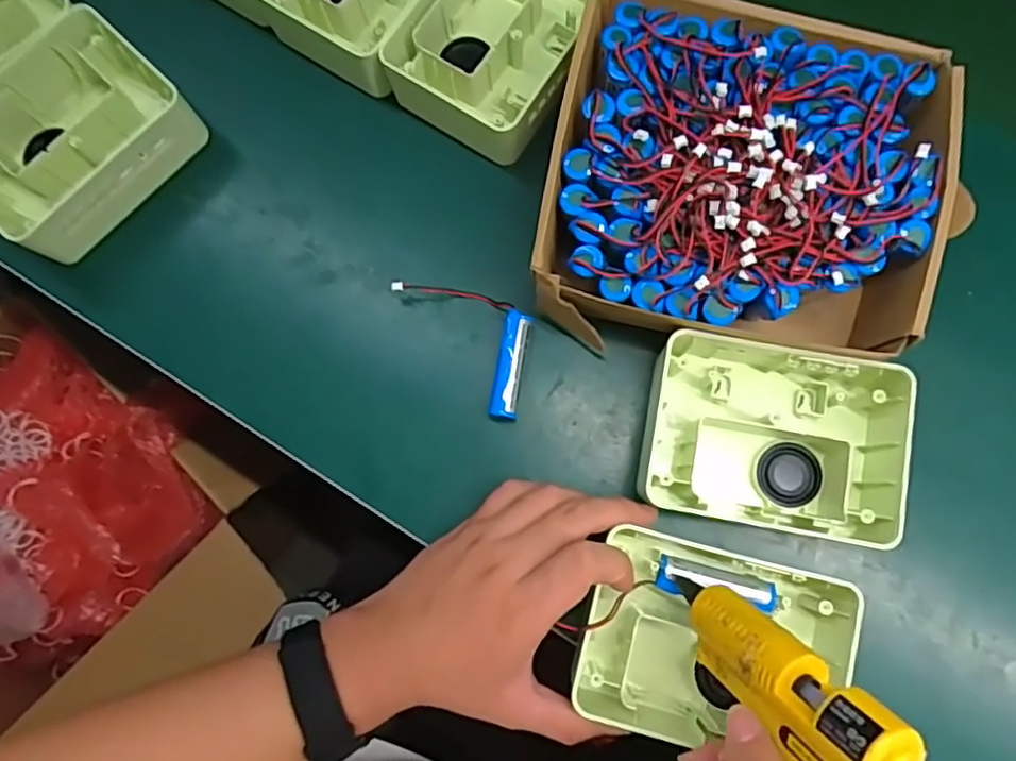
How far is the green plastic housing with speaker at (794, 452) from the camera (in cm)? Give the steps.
Opposite edges: (645, 417), (911, 460)
Actual size ~ 16.1 cm
Size in pixels = sqrt((911 - 645)**2 + (460 - 417)**2) = 269 px
Focal length ~ 670 px
Distance from the camera = focal length * actual size / size in pixels = 670 * 16.1 / 269 = 40.1 cm
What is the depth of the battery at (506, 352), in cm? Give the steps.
Opposite edges: (401, 281), (512, 421)
Actual size ~ 11.6 cm
Size in pixels = sqrt((512 - 401)**2 + (421 - 281)**2) = 179 px
Distance from the camera = focal length * actual size / size in pixels = 670 * 11.6 / 179 = 43.4 cm
